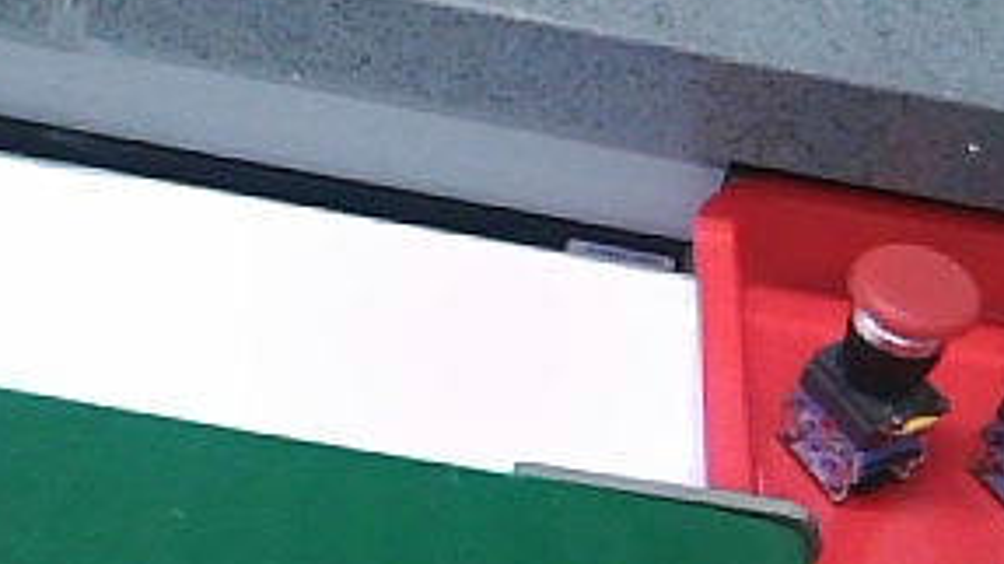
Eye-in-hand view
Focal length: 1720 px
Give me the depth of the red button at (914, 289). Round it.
That's 49 cm.

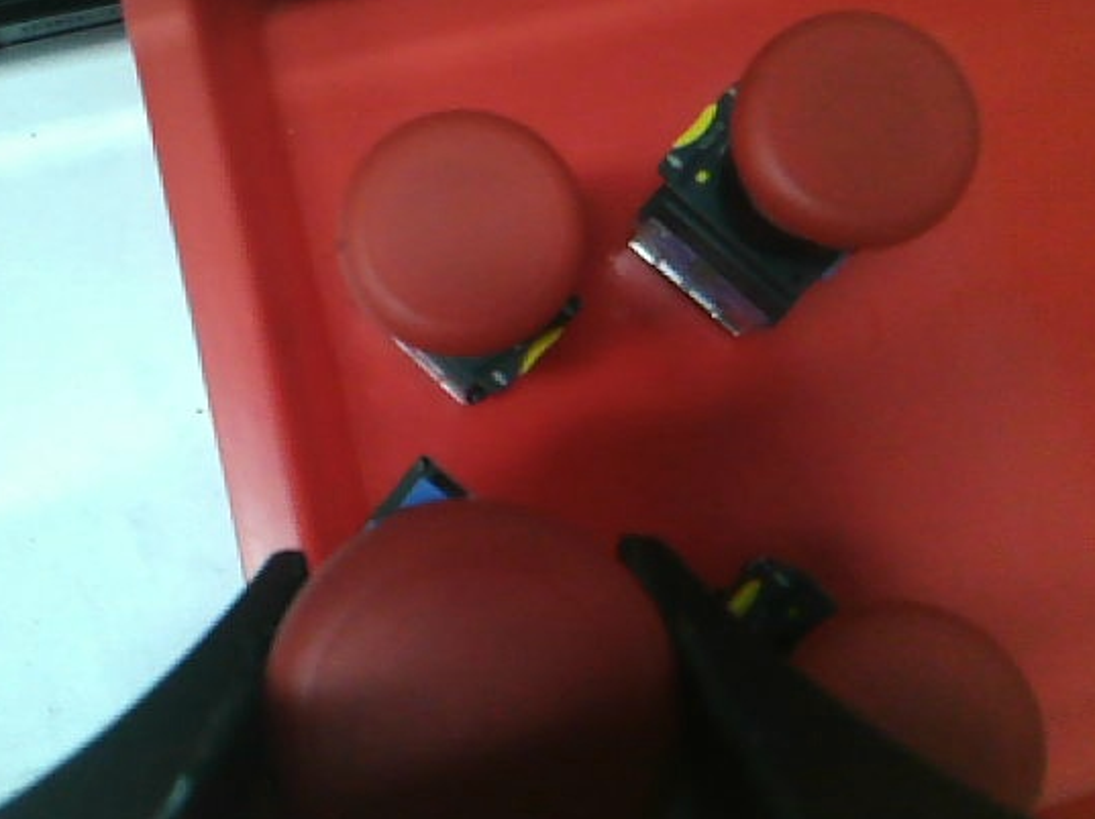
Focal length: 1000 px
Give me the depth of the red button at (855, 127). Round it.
That's 16 cm.

